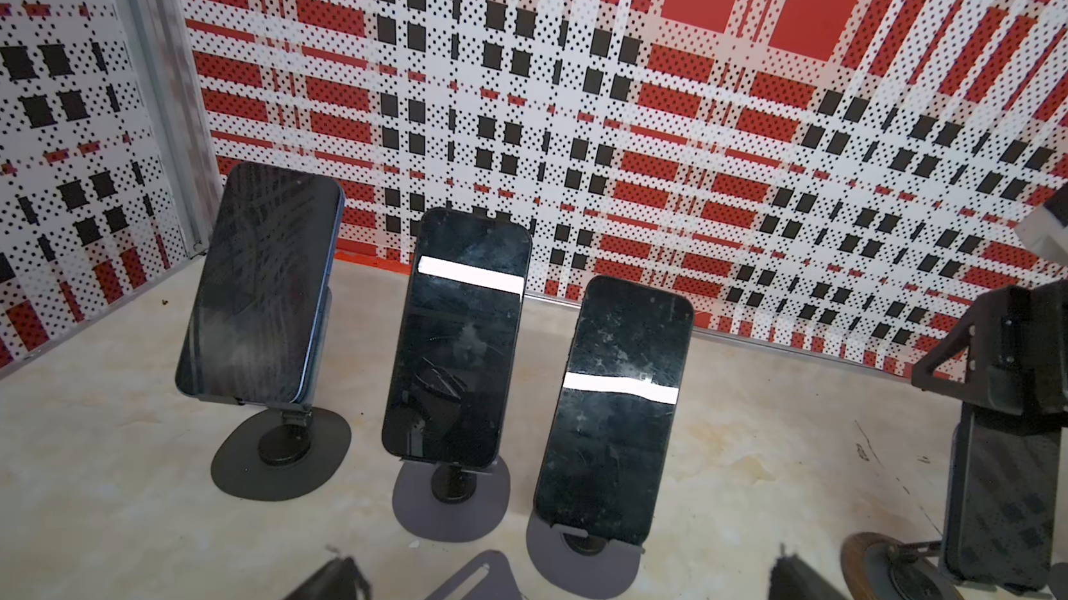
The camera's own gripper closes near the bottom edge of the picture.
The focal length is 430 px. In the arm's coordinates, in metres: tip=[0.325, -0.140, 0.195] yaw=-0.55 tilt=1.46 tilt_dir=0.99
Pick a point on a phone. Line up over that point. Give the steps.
Phone: at (997, 502)
Spot straight below the gripper: below the picture
Offset right in the picture ≈ 0.306 m
Offset up in the picture ≈ 0.123 m
Picture right, in the arm's axes = (cos(yaw), sin(yaw)) = (cos(-0.55), sin(-0.55)) = (0.853, -0.523)
Picture up, in the arm's axes = (-sin(yaw), cos(yaw)) = (0.523, 0.853)
Move = offset right × picture right + offset up × picture up = 0.306 × (0.853, -0.523) + 0.123 × (0.523, 0.853) = (0.325, -0.055) m
Goal = tip + move = (0.325, -0.140) + (0.325, -0.055) = (0.650, -0.195) m
Length of the move = √(0.325² + (-0.055)²) = 0.330 m
Already lined up (within 0.02 m)? 0.330 ≥ 0.02, so no
